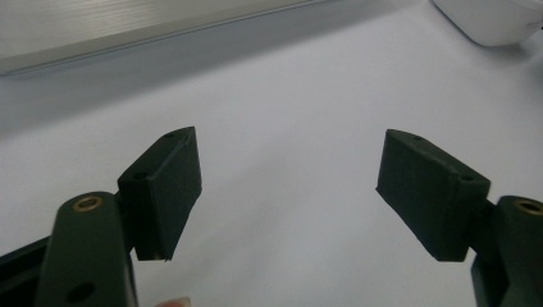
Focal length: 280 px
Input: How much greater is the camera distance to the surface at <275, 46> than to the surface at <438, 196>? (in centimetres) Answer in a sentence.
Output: Seen from the camera, the surface at <275, 46> lies further off than the surface at <438, 196> by about 17.3 cm.
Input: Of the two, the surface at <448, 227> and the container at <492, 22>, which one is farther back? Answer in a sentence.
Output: Of the surface at <448, 227> and the container at <492, 22>, the one farther from the camera is the container at <492, 22>.
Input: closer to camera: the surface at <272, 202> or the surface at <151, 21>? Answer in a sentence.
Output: When the surface at <272, 202> and the surface at <151, 21> are compared by distance to the camera, the closer is the surface at <272, 202>.
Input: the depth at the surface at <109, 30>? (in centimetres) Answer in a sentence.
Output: Looking through the camera, the surface at <109, 30> is about 19.4 cm away.
